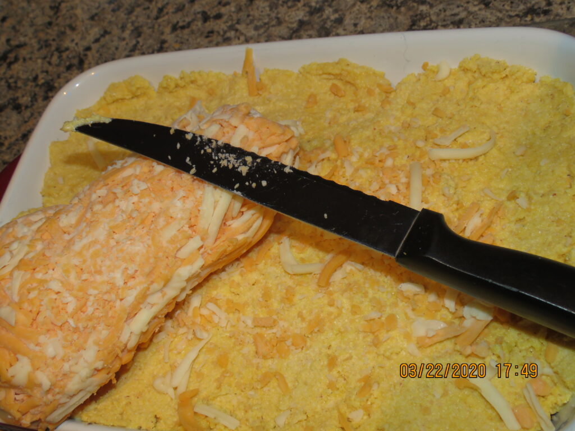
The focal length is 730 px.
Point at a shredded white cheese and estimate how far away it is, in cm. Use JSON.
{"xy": [461, 151], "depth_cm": 26.4}
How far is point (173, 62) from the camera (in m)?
0.31
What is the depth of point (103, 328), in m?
0.24
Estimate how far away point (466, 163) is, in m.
0.27
